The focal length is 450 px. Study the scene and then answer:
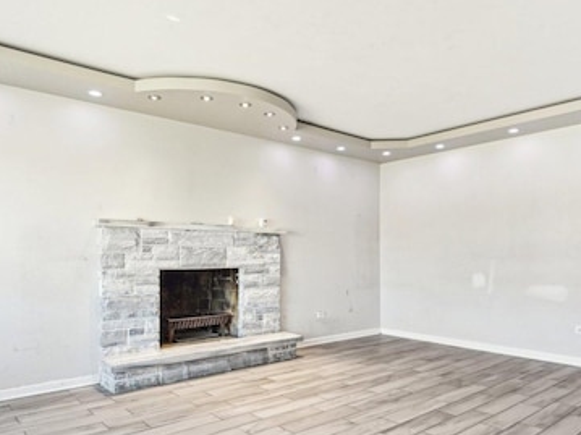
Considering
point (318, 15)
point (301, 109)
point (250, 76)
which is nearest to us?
point (318, 15)

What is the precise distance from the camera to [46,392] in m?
3.84

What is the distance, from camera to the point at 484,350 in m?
5.67

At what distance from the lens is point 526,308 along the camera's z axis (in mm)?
5402

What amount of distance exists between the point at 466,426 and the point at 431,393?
0.74 metres

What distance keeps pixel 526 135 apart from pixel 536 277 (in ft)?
5.68

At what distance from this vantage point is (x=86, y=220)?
4223 mm

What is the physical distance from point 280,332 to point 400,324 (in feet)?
6.98

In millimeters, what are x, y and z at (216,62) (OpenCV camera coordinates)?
(-610, -1261, 3728)

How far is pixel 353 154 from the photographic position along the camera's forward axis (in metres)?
6.56

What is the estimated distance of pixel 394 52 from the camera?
3.59 meters

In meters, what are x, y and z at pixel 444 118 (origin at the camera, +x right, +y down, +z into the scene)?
(1.78, -1.13, 5.28)

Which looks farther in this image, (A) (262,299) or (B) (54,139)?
(A) (262,299)

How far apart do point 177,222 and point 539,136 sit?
4371 mm

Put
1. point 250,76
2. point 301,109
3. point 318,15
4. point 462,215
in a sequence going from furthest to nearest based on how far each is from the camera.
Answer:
point 462,215 > point 301,109 > point 250,76 > point 318,15

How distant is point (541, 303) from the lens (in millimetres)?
5295

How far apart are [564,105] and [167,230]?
169 inches

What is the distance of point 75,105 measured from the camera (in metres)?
4.24

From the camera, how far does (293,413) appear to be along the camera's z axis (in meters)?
3.38

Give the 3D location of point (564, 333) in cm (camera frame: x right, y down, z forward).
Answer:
(311, 134, 509)

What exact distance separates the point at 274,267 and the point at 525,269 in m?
3.05

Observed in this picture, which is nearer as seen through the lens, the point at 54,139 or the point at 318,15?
the point at 318,15
